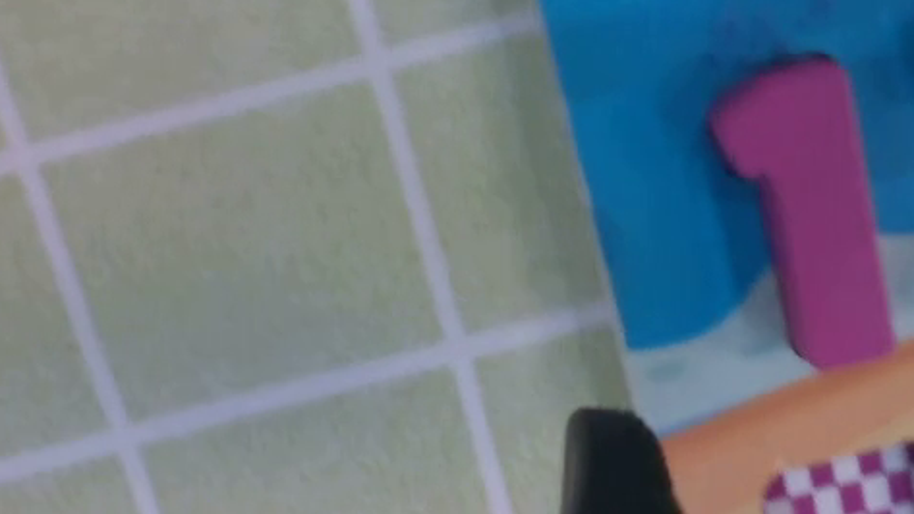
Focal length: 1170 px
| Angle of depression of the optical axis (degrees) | 78 |
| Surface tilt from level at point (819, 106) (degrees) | 6 |
